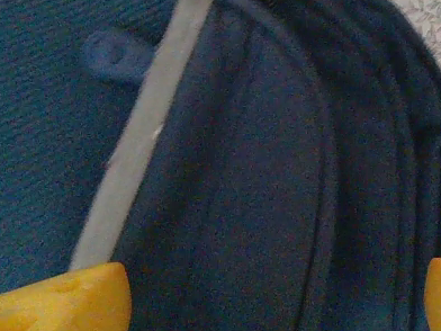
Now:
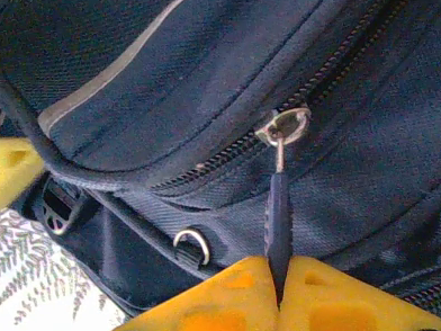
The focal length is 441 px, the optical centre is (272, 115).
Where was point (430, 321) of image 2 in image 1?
on the gripper
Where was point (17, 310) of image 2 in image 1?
out of view
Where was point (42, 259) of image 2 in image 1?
out of view
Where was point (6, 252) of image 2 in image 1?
out of view
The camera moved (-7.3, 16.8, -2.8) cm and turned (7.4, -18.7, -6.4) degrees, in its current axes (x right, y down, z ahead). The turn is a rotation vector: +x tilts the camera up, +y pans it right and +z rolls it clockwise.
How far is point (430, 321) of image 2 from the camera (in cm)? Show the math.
Match in image 1: it moves with the camera, so can't triangulate
Estimated depth ≈ 6.5 cm
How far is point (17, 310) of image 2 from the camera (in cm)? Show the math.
Match in image 1: out of view, so can't triangulate
Estimated depth ≈ 25.3 cm
